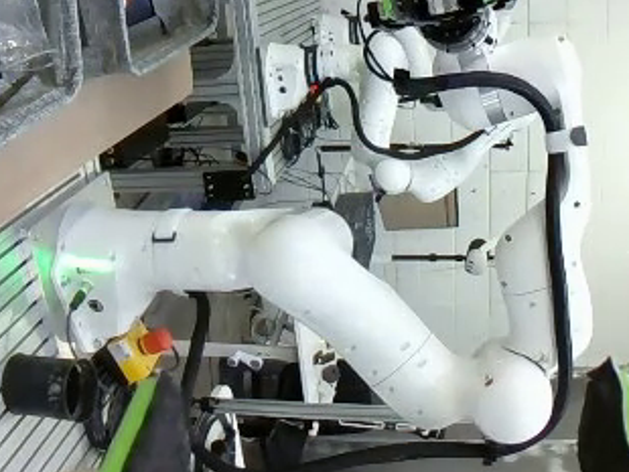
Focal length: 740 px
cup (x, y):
(3, 37)
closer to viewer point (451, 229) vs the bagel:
Not in this picture
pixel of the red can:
No red can in view
